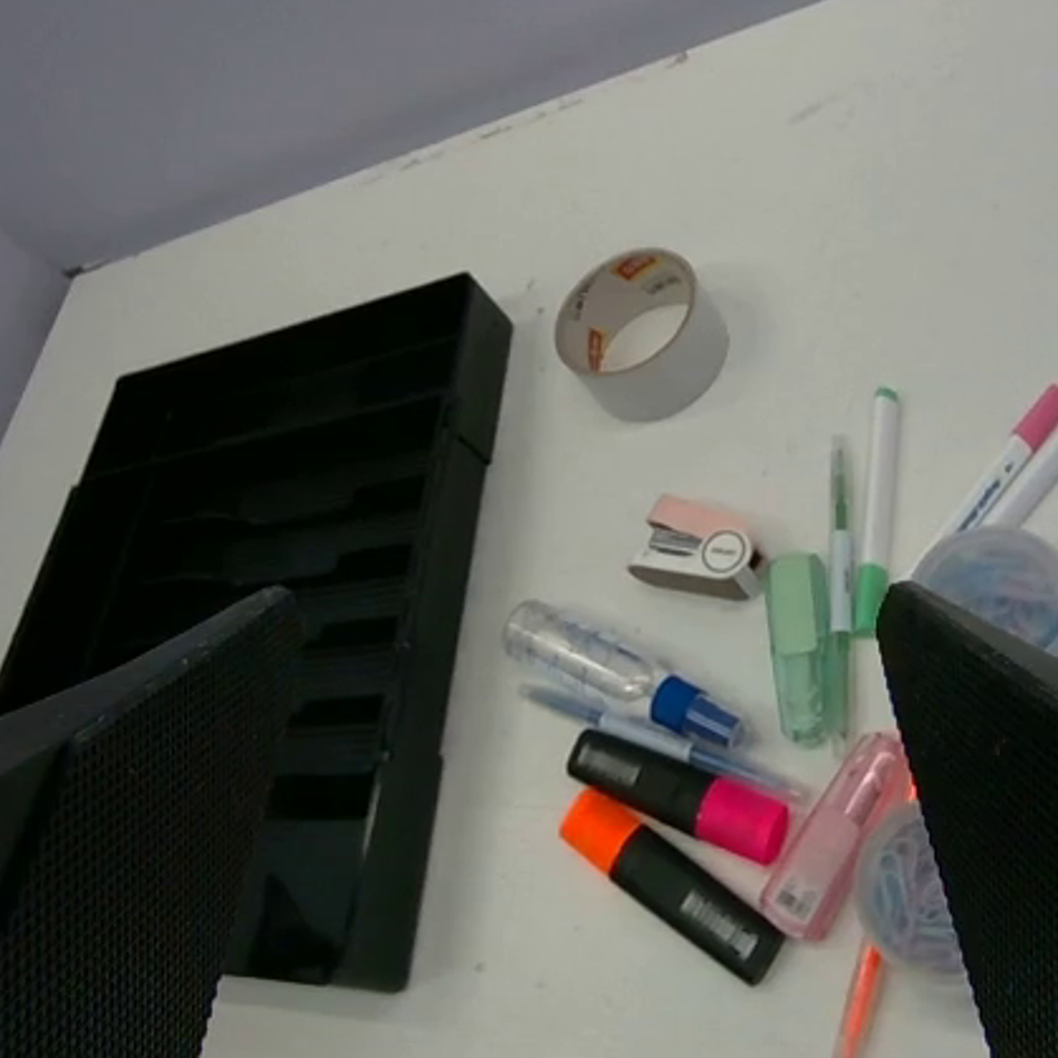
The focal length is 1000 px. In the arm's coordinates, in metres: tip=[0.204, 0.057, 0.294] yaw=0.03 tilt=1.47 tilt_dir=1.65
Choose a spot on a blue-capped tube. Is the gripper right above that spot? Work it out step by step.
Blue-capped tube: pixel (617, 665)
Spot straight below the gripper: (969, 892)
Error right in the picture ≈ -0.133 m
Error up in the picture ≈ 0.106 m
Picture right, in the arm's axes = (cos(yaw), sin(yaw)) = (cos(0.03), sin(0.03)) = (1.000, 0.030)
Picture up, in the arm's axes = (-sin(yaw), cos(yaw)) = (-0.030, 1.000)
Move = error right × picture right + error up × picture up = -0.133 × (1.000, 0.030) + 0.106 × (-0.030, 1.000) = (-0.136, 0.102) m
New position = tip + move = (0.204, 0.057) + (-0.136, 0.102) = (0.068, 0.159) m
Length of the move = √((-0.136)² + 0.102²) = 0.170 m
Lined up (within 0.02 m)? 0.170 ≥ 0.02, so no
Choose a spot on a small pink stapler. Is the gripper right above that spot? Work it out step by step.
Small pink stapler: pixel (703, 551)
Spot straight below the gripper: (969, 892)
Error right in the picture ≈ -0.085 m
Error up in the picture ≈ 0.150 m
Picture right, in the arm's axes = (cos(yaw), sin(yaw)) = (cos(0.03), sin(0.03)) = (1.000, 0.030)
Picture up, in the arm's axes = (-sin(yaw), cos(yaw)) = (-0.030, 1.000)
Move = error right × picture right + error up × picture up = -0.085 × (1.000, 0.030) + 0.150 × (-0.030, 1.000) = (-0.090, 0.147) m
New position = tip + move = (0.204, 0.057) + (-0.090, 0.147) = (0.114, 0.204) m
Length of the move = √((-0.090)² + 0.147²) = 0.172 m
Lined up (within 0.02 m)? 0.172 ≥ 0.02, so no
